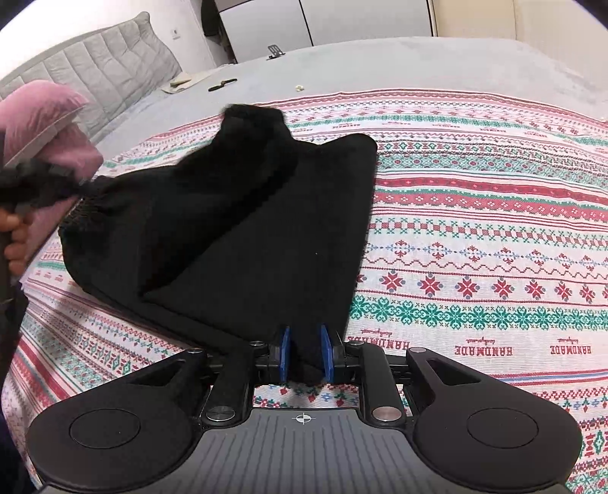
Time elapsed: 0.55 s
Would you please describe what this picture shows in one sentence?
A black garment lies partly folded on a bed covered with a red, green and white patterned blanket, with a gripper in the foreground, another dark device held by a hand at the left, and pink cushions nearby.

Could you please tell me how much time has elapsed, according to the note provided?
0.55 s

please estimate depth for the striped patterned blanket near (x=494, y=236)
Answer in centimeters.
18.9 cm.

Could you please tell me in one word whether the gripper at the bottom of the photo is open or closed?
Open

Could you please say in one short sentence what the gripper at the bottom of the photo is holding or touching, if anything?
Its blue-tipped fingers are at the near edge of a black garment, though it isn't clear whether they are gripping it.

